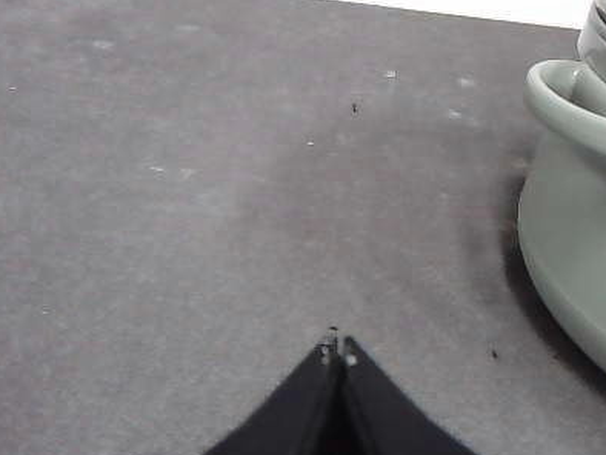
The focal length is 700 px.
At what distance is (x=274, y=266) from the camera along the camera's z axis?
0.34 meters

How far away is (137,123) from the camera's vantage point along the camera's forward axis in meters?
0.46

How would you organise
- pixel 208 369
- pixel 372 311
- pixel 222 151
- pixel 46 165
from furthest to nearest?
pixel 222 151, pixel 46 165, pixel 372 311, pixel 208 369

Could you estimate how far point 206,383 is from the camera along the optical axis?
276 mm

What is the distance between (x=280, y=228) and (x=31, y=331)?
13.3cm

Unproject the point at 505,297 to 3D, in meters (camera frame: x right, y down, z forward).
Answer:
(0.099, 0.034, 0.336)

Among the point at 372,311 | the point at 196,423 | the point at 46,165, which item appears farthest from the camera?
the point at 46,165

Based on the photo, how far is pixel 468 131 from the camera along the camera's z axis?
1.624 feet

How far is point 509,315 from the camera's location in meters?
0.32

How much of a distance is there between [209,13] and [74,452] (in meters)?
0.51

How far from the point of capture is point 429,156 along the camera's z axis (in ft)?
1.50

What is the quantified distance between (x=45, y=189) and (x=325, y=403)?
0.31 meters

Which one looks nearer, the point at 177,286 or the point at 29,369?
the point at 29,369

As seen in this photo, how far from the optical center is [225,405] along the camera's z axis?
0.27 m

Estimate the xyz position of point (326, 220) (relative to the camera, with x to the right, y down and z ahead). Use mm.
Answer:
(13, -4, 382)

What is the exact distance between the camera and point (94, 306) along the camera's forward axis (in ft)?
1.01

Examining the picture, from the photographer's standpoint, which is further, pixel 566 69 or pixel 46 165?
pixel 46 165

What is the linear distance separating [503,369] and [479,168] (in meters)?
0.18

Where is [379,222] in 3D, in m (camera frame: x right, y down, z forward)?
(0.042, -0.003, 0.385)

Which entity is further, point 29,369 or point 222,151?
point 222,151

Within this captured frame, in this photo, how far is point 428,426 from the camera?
0.308 ft

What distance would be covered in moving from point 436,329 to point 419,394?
41 mm

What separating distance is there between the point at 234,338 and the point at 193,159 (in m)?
0.16
